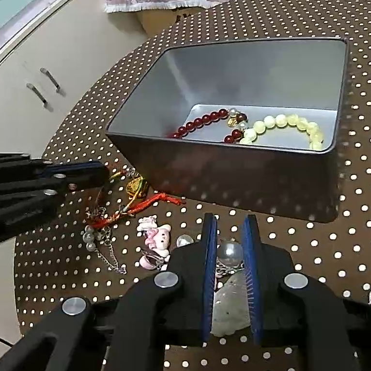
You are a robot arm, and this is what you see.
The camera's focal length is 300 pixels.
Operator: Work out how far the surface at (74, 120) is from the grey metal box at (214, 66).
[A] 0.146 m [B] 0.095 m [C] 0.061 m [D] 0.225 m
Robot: [D]
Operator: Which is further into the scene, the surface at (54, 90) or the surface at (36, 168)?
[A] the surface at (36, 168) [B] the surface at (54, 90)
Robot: [B]
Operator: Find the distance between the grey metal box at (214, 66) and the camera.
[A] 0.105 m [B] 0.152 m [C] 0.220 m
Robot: [C]
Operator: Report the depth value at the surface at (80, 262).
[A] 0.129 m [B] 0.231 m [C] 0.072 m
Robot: [B]
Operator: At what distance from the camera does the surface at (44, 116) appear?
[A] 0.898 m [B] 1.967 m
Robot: [A]
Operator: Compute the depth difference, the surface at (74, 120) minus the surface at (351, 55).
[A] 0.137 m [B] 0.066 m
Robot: [A]
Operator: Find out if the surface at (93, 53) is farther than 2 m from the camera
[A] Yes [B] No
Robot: [B]
